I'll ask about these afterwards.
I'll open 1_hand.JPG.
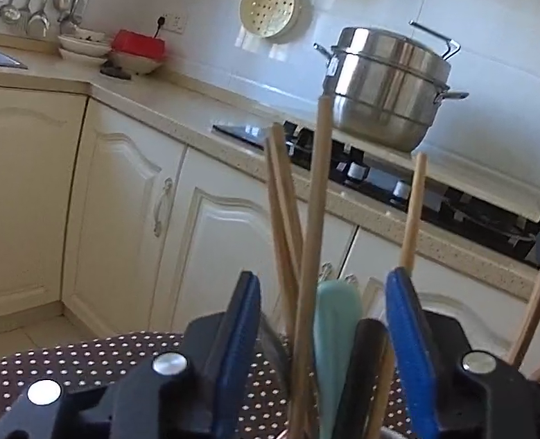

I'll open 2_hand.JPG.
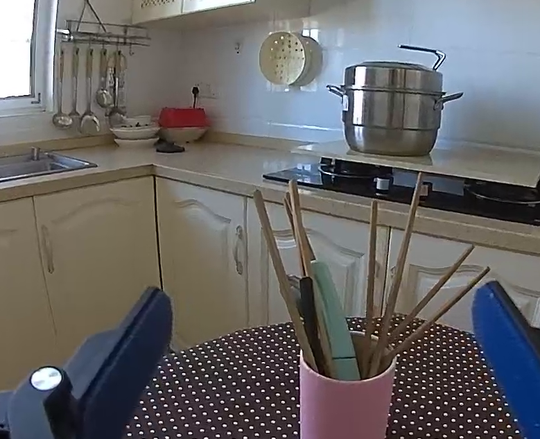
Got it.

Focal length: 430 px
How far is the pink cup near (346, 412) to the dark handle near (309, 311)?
9.5 cm
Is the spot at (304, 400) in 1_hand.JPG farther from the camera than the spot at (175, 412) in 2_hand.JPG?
no
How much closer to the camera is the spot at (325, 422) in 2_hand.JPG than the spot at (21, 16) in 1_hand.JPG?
90.9 cm
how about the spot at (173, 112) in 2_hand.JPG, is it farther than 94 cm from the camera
yes
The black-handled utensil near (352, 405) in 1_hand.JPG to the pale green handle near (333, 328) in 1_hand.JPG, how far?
3.3 cm
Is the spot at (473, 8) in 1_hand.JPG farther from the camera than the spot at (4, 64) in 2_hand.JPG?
no
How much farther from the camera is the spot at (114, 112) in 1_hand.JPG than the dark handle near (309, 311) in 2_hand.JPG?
65.8 cm
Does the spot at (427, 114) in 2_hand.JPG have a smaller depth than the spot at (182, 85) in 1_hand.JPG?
yes
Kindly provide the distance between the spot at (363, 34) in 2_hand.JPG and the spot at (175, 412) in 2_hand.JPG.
141.0 cm
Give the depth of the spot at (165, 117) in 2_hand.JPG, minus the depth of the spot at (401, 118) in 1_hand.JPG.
96.9 cm
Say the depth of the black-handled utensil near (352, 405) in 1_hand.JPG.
15.2 cm
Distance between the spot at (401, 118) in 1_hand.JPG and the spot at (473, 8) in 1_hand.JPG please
52.0 cm
